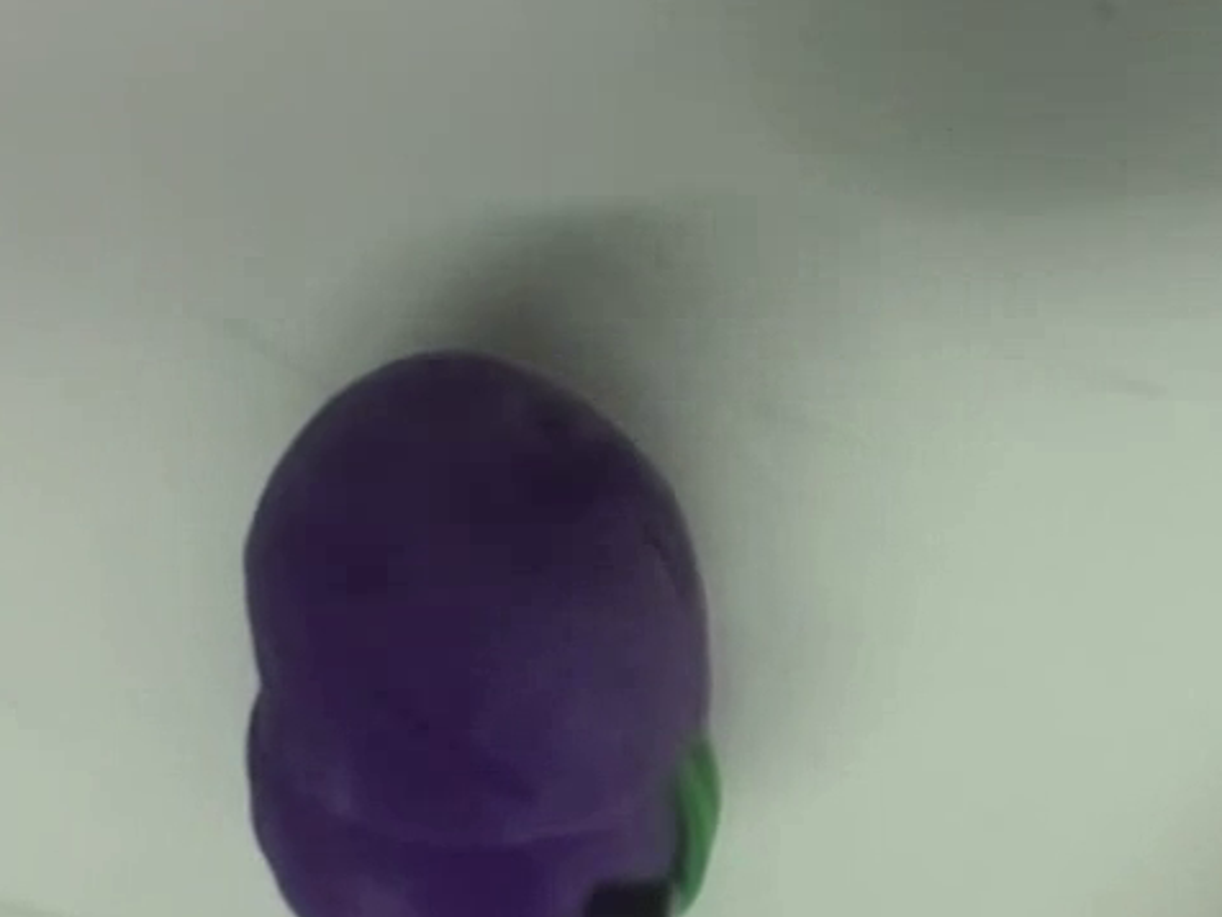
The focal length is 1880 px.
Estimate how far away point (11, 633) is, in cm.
29.1
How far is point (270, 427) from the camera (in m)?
0.277
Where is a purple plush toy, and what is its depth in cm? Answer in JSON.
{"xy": [483, 777], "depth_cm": 22.3}
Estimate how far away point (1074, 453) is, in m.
0.271
